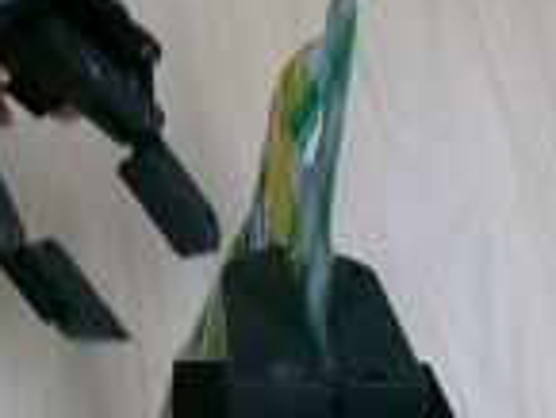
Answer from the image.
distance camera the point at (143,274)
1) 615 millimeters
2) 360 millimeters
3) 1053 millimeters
2) 360 millimeters
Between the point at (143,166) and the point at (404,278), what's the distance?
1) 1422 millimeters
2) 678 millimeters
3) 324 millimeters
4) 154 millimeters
4) 154 millimeters
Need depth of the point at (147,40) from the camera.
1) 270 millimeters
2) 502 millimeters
1) 270 millimeters
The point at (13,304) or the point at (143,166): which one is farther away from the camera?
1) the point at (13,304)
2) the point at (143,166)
1) the point at (13,304)
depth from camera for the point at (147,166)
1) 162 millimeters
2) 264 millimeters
2) 264 millimeters
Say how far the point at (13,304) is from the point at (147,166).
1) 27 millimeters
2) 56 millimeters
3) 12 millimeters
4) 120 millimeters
4) 120 millimeters
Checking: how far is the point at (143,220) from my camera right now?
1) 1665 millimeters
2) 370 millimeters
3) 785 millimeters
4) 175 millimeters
2) 370 millimeters
